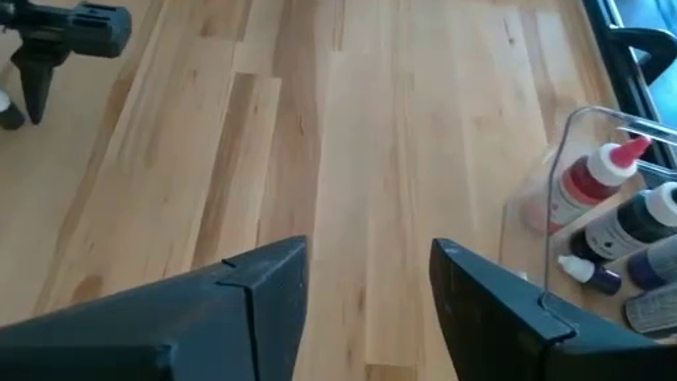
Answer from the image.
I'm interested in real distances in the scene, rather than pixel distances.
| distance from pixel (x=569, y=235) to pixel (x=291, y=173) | 24.5 centimetres |
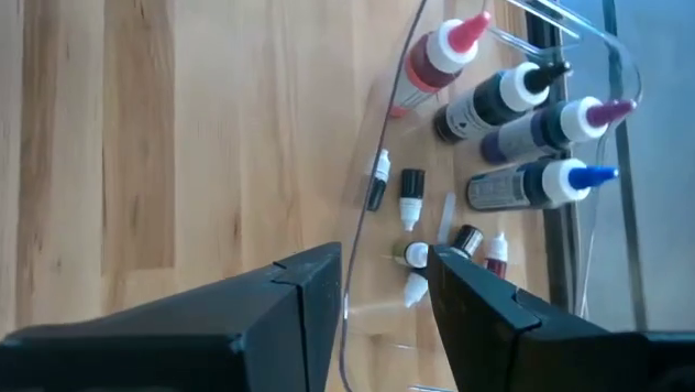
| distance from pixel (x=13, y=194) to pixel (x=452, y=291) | 26.9 centimetres |
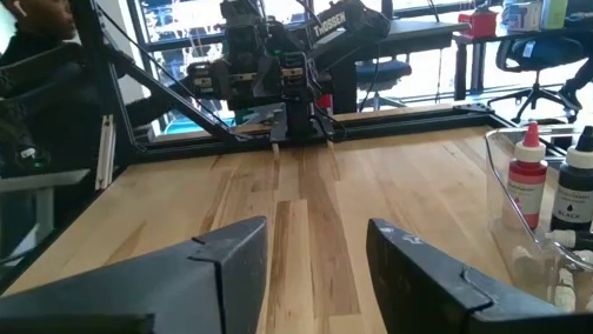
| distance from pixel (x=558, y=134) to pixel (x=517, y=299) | 43.3 centimetres |
